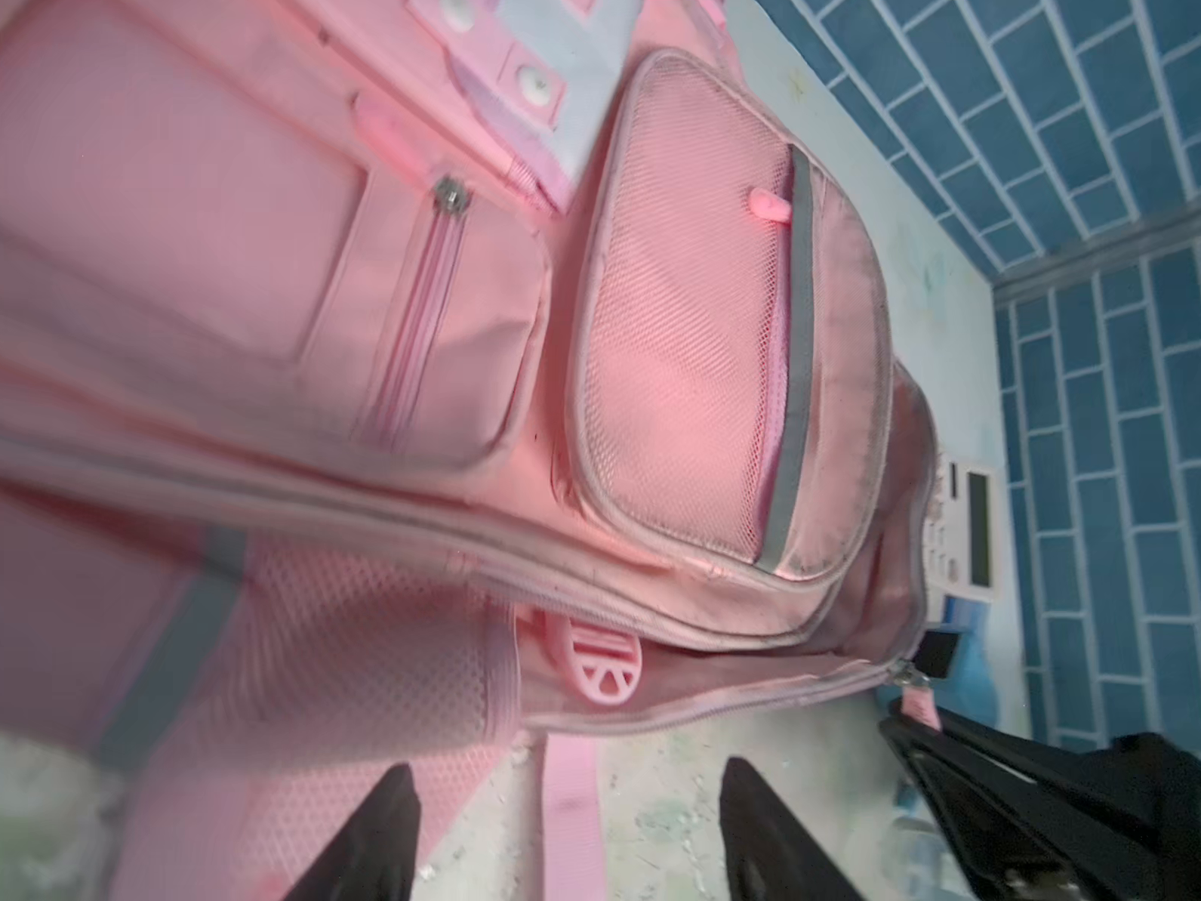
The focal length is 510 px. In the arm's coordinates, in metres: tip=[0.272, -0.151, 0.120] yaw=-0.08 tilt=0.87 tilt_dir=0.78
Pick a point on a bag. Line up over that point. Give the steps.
Bag: pixel (515, 418)
Going straight down, the gripper lands at: (439, 721)
Offset right in the image ~ 0.021 m
Offset up in the image ~ 0.080 m
Image right, in the arm's axes = (cos(yaw), sin(yaw)) = (cos(-0.08), sin(-0.08)) = (0.997, -0.080)
Image up, in the arm's axes = (-sin(yaw), cos(yaw)) = (0.080, 0.997)
Move = offset right * image right + offset up * image up = 0.021 * (0.997, -0.080) + 0.080 * (0.080, 0.997) = (0.027, 0.078) m
Goal = tip + move = (0.272, -0.151) + (0.027, 0.078) = (0.299, -0.073) m
Distance to move = sqrt(0.027**2 + 0.078**2) = 0.083 m
Lined up to begin with (within 0.02 m)? 0.083 >= 0.02, so no
